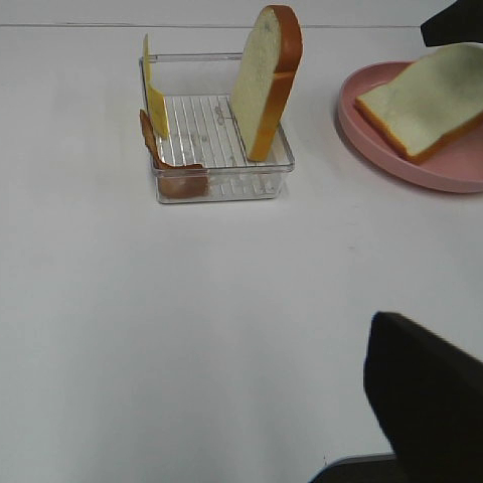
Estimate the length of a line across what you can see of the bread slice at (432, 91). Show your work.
Real span ≈ 9.9 cm
Opposite edges: (415, 62), (460, 136)
Span in the image = sqrt((460 - 415)^2 + (136 - 62)^2) = 87 px
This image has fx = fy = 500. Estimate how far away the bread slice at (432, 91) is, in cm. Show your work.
Depth = focal length * real span / span in the image = 500 * 9.9 / 87 = 56.9 cm
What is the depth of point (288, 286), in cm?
42.9
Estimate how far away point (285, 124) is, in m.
0.575
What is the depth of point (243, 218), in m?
0.476
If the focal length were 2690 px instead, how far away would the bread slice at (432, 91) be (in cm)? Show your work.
Depth = focal length * real span / span in the image = 2690 * 9.9 / 87 = 306.1 cm
